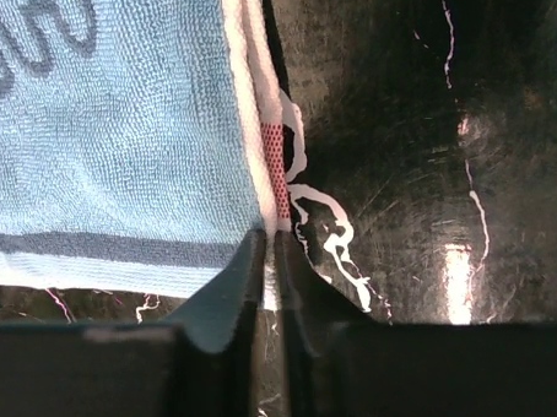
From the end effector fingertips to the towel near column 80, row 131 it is 7.0 cm.
